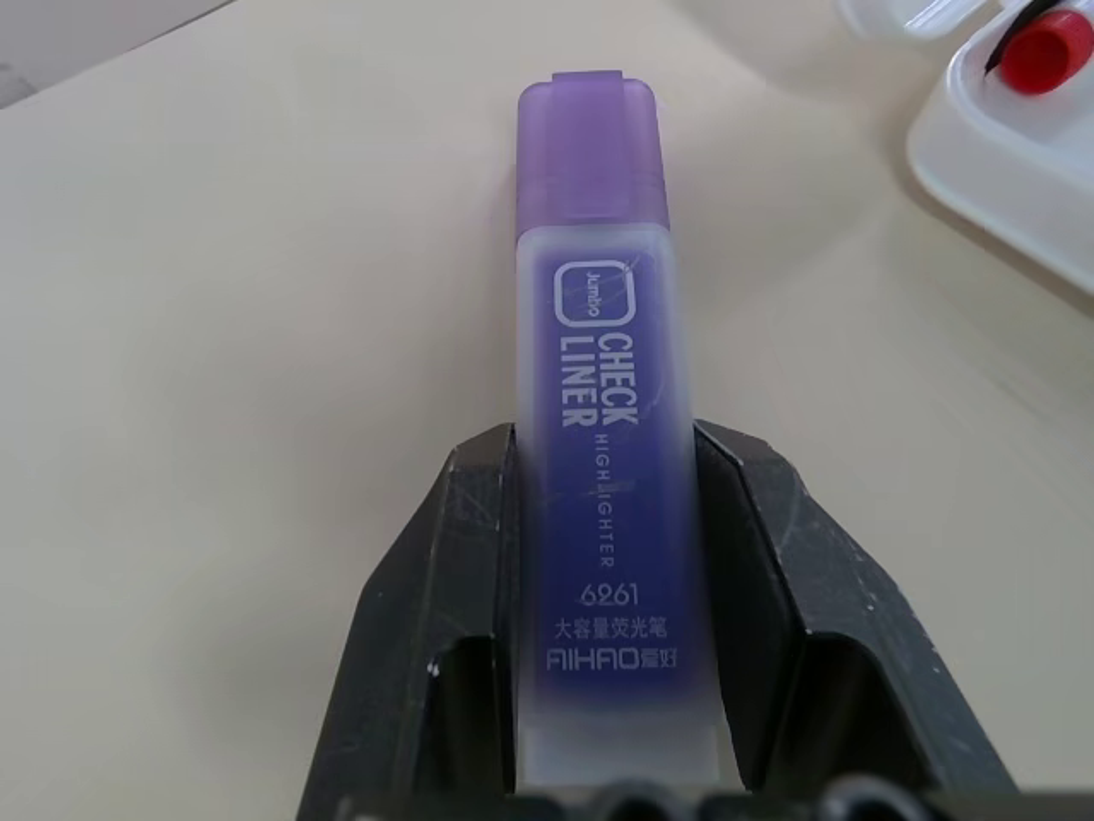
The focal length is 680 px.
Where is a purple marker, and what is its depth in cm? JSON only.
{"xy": [621, 679], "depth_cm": 7.5}
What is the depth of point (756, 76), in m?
0.138
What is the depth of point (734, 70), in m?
0.139
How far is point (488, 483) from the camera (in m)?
0.074
